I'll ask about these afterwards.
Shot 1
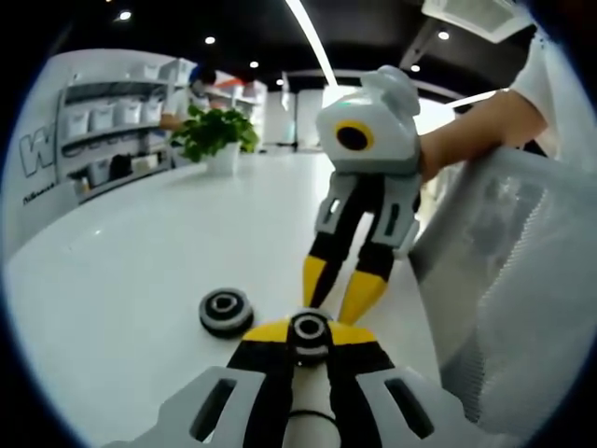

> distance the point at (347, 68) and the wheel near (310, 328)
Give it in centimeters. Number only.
495.5
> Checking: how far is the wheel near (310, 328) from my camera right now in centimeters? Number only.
11.9
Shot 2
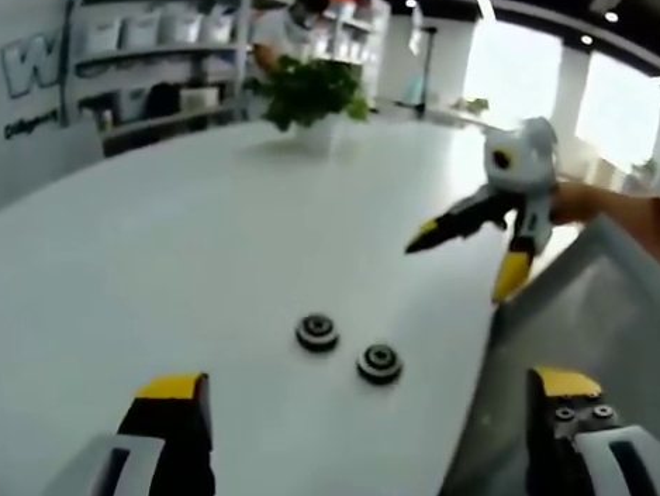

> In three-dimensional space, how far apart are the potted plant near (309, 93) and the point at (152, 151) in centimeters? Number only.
59.5
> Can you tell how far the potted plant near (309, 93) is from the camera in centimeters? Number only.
76.1
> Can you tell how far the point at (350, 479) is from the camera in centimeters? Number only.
18.0
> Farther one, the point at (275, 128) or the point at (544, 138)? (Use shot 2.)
point at (275, 128)
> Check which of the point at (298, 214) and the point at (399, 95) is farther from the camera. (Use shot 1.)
point at (298, 214)
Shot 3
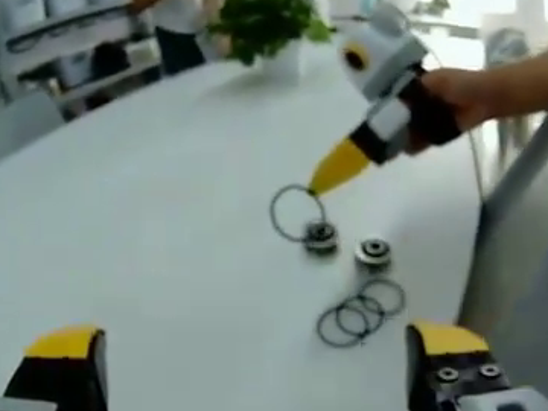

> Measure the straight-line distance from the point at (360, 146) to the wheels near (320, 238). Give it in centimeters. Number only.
13.8
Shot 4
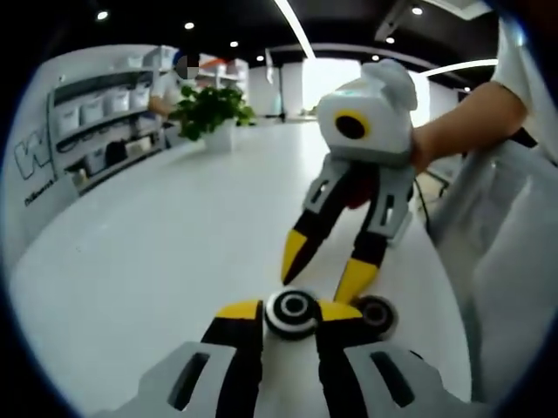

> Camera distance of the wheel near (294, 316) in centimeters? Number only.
11.4
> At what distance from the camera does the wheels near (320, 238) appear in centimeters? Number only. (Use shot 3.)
34.5
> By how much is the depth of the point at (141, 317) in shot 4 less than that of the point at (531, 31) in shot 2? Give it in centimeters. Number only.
301.2
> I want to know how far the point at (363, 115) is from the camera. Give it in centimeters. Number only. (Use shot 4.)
10.2
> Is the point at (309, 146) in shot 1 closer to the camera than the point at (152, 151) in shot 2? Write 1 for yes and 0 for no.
0
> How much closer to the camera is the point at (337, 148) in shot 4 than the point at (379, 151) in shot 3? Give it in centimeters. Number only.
9.0
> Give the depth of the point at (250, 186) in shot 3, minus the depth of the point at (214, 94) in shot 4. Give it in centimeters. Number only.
-7.7
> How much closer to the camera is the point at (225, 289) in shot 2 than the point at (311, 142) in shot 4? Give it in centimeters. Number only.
39.6
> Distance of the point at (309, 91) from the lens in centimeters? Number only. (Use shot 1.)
446.5
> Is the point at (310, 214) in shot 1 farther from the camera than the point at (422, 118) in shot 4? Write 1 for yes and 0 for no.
0
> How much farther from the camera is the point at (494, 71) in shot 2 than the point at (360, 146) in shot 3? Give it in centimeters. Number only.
359.0
